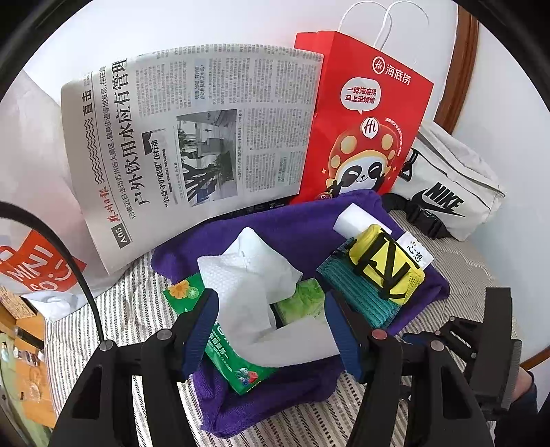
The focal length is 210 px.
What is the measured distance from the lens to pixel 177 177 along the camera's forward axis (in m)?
0.202

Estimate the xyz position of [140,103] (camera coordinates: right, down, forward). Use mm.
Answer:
(-120, -123, 135)

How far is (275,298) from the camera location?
7.84 inches

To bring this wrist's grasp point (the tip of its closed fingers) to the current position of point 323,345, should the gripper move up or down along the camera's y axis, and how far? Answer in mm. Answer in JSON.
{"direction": "down", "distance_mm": 58}

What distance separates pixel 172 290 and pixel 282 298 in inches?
4.29

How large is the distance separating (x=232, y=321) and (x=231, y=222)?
0.136m

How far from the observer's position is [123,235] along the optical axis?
0.520 feet

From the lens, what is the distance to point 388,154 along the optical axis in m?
0.300

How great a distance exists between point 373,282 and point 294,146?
191 mm

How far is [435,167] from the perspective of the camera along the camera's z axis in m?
0.314

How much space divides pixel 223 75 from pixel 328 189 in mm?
225

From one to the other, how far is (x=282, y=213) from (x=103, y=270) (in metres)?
0.243

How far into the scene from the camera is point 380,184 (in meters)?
0.361

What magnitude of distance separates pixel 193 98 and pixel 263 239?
0.195 metres

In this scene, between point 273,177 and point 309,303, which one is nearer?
point 309,303

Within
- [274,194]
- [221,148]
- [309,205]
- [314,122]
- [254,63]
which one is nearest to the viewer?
[254,63]

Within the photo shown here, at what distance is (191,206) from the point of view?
227 mm

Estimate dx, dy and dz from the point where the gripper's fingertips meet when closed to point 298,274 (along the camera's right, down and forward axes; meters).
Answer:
(0.030, 0.005, 0.099)

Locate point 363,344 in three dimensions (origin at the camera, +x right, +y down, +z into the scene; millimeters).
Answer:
(36, 41, 69)

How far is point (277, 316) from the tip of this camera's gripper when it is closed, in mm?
86

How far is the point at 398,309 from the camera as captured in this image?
22.9 cm

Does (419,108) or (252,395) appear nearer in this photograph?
(252,395)

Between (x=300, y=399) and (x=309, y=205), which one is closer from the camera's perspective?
(x=300, y=399)

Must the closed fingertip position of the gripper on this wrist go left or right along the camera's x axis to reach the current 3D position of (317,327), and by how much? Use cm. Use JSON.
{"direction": "right", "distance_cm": 4.3}

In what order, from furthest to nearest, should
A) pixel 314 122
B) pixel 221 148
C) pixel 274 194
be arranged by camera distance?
pixel 274 194 > pixel 314 122 > pixel 221 148

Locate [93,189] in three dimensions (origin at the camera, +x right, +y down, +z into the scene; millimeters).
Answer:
(-158, -44, 134)

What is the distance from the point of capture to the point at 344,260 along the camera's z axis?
0.833 feet
